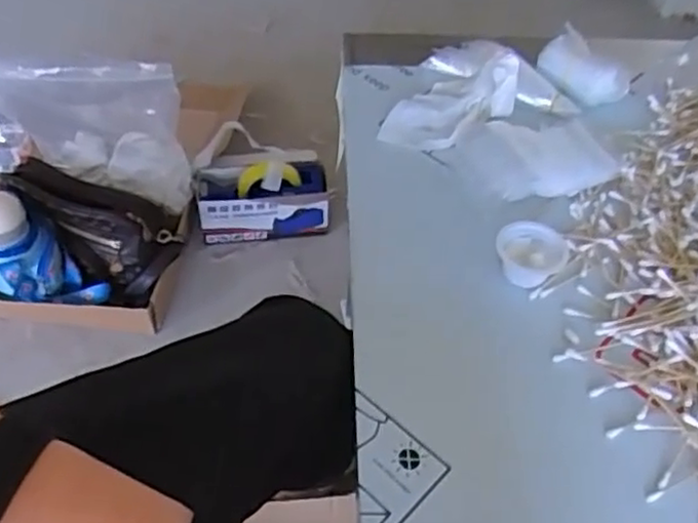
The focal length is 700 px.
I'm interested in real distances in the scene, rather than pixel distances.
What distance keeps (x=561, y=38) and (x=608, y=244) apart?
24.2 cm

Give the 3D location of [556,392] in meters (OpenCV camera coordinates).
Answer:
(0.146, 0.092, 0.490)

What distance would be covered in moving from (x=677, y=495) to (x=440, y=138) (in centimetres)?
35.2

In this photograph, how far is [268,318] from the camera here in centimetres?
50.5

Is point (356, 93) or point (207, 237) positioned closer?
point (356, 93)

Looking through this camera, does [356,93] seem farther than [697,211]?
Yes

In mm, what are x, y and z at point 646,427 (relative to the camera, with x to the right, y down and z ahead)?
(197, 110, 464)

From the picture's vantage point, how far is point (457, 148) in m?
0.64

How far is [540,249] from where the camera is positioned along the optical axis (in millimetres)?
530

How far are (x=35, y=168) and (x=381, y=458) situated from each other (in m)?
0.81

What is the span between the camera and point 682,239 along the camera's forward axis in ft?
1.85

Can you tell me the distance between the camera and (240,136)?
1.23 metres

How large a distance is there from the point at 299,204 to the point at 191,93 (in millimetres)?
391

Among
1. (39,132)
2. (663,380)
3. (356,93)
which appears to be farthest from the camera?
(39,132)

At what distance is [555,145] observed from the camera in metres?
0.62

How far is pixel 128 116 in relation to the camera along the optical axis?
1.03 meters

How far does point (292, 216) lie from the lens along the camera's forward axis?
1.15 meters

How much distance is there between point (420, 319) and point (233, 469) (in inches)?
7.43

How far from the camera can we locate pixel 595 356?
0.50m

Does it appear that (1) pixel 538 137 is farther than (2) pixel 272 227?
No

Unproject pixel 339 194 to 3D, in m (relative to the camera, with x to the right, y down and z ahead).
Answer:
(-0.017, -0.120, 1.244)

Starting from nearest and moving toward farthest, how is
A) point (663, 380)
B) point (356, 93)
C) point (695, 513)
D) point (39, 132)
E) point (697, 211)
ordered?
point (695, 513)
point (663, 380)
point (697, 211)
point (356, 93)
point (39, 132)

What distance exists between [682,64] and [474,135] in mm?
212
